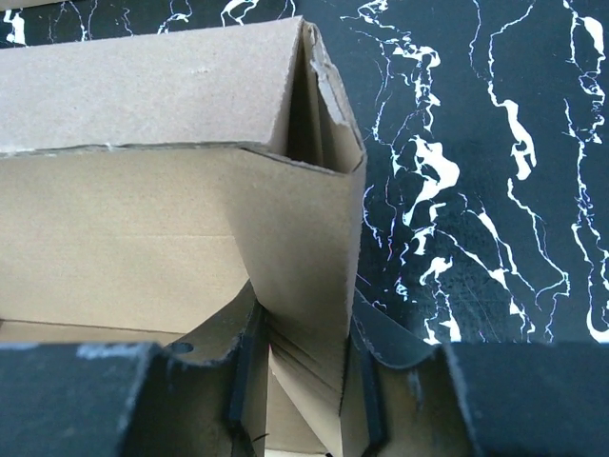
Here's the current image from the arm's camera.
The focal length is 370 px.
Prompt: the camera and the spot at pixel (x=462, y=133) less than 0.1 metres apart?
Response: nope

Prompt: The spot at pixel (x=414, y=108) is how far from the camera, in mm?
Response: 243

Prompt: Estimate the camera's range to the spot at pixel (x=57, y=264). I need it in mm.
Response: 146

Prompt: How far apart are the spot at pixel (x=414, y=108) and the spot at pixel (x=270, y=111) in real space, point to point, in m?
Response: 0.191

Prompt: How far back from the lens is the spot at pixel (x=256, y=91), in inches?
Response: 3.3

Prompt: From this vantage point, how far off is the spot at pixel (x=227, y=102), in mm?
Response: 82

